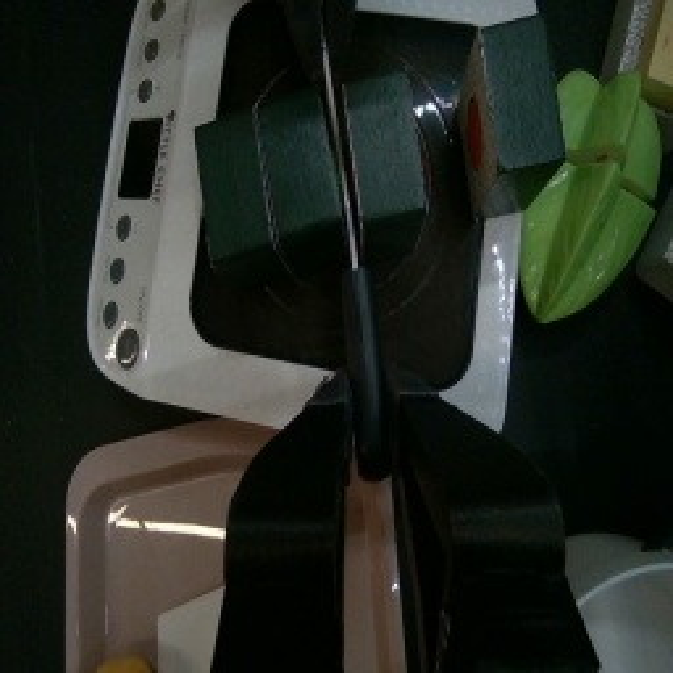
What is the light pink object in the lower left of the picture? A pink tray
Compared to the spot at (500, 132), how much farther from the lens is the spot at (116, 479)? 5.8 centimetres
is the spot at (177, 461) further away than 44 centimetres from cam
Return a boolean. False
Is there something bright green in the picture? Yes, there is a bright green object with leaf-like or petal-like lobes.
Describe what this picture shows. A black gripper holds a knife over dark green pieces on a white and black kitchen appliance with buttons, with a pink tray and a bright green object nearby on a dark surface.
Please report the distance between the lens and the spot at (53, 164). 20.8 centimetres
Would you say the point at (266, 172) is behind the spot at (421, 30), depth-wise, from the camera's view? Return a boolean. False
